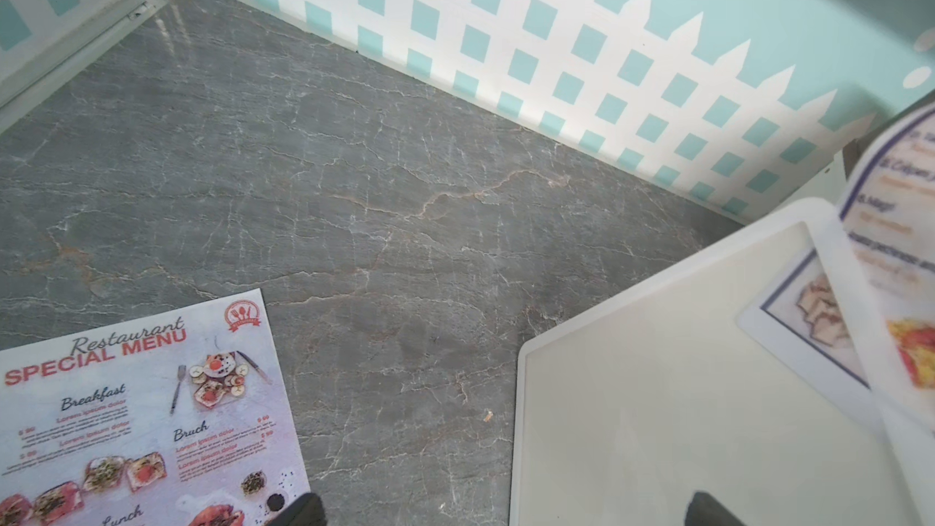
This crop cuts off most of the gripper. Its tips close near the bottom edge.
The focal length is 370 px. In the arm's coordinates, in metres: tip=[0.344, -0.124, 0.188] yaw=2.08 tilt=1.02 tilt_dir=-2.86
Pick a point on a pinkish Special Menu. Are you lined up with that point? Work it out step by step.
Pinkish Special Menu: at (141, 456)
Where the gripper would land if it went straight down: (407, 524)
Gap right in the picture ≈ -0.155 m
Gap up in the picture ≈ 0.032 m
Picture right, in the arm's axes = (cos(yaw), sin(yaw)) = (cos(2.08), sin(2.08)) = (-0.487, 0.873)
Picture up, in the arm's axes = (-sin(yaw), cos(yaw)) = (-0.873, -0.487)
Move = gap right · picture right + gap up · picture up = -0.155 · (-0.487, 0.873) + 0.032 · (-0.873, -0.487) = (0.048, -0.151) m
New position = tip + move = (0.344, -0.124) + (0.048, -0.151) = (0.392, -0.275) m
Distance to move = √(0.048² + (-0.151)²) = 0.158 m
Lined up (within 0.02 m)? 0.158 ≥ 0.02, so no
